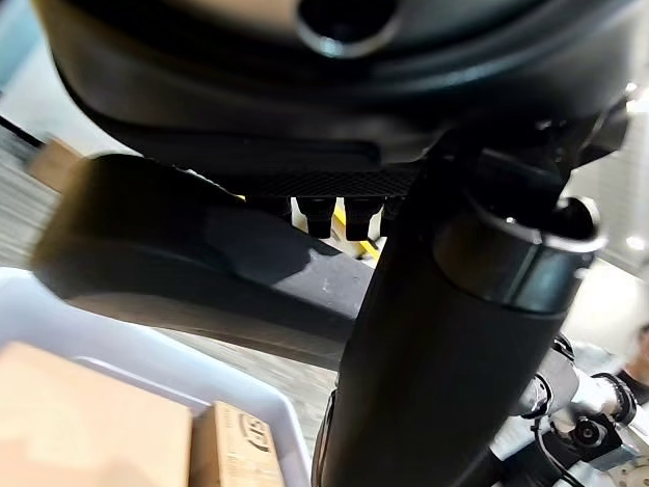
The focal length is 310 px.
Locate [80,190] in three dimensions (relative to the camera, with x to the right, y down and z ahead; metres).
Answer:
(-0.060, -0.013, 0.081)

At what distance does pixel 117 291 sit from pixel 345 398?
67mm

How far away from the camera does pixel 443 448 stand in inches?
2.66

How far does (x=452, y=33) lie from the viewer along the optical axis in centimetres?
4.0

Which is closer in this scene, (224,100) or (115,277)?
(224,100)

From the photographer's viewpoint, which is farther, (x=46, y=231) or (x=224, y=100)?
(x=46, y=231)

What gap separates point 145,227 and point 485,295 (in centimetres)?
7.8

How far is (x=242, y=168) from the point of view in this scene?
6.7 centimetres

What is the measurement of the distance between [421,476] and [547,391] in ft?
1.015

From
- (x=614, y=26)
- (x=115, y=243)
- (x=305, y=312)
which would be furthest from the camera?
(x=305, y=312)

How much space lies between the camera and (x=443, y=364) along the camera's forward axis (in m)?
0.058

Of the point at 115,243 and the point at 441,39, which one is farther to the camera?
the point at 115,243

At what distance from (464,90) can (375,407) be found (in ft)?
0.210

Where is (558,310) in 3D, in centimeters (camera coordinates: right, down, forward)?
(4.0, 1.2, 5.2)

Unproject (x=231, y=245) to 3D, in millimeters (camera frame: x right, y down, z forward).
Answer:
(-27, 1, 92)

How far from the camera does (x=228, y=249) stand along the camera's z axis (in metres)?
0.090

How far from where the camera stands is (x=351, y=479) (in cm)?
8.1

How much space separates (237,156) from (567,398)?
0.413 metres

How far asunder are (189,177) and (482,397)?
88mm

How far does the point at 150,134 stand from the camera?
0.058 m

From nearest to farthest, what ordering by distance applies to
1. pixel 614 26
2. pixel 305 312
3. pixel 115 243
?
pixel 614 26 < pixel 115 243 < pixel 305 312

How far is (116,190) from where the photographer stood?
0.082 meters

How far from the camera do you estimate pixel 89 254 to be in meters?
0.080
